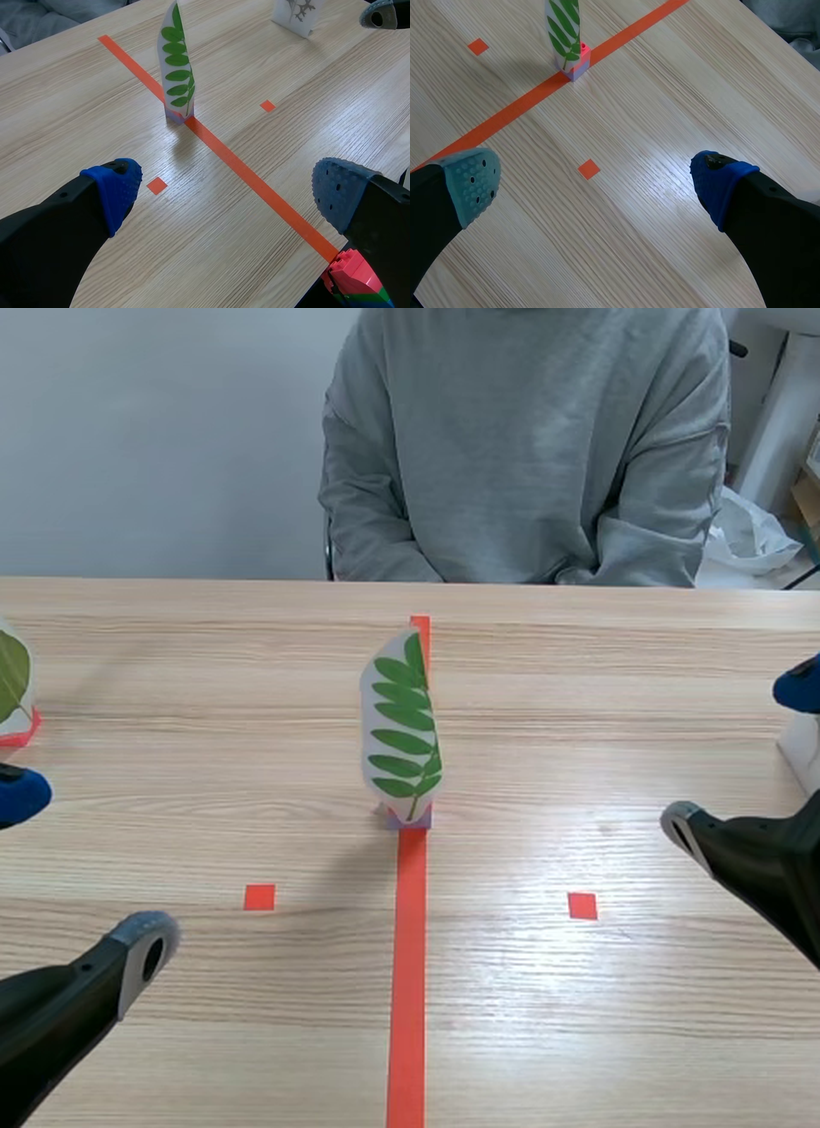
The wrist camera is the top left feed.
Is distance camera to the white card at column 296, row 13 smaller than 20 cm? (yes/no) No.
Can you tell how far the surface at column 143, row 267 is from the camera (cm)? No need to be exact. About 28 cm.
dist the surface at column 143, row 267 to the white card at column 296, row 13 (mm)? About 511 mm.
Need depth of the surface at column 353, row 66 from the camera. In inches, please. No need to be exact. About 18 in.
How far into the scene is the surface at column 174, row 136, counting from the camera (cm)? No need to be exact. About 37 cm.
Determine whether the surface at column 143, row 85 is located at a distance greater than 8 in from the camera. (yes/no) Yes.
